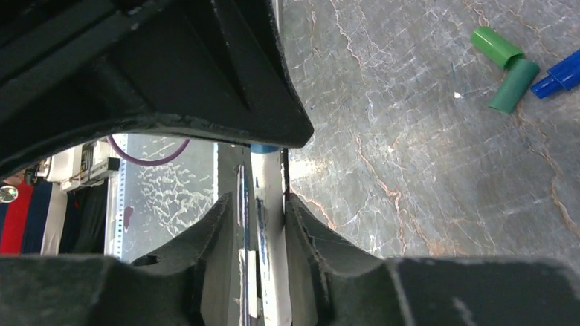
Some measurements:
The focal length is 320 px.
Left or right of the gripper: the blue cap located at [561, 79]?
right
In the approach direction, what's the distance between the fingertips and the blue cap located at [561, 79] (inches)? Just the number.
2.3
